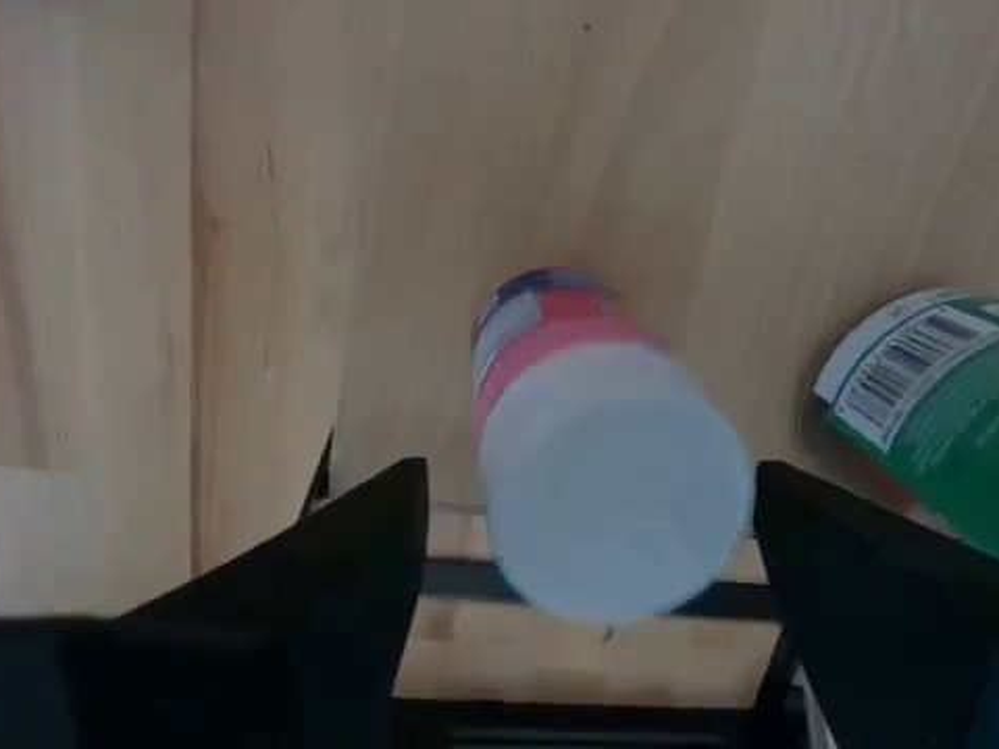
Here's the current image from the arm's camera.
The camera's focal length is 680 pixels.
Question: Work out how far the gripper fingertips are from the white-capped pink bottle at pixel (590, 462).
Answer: 20 millimeters

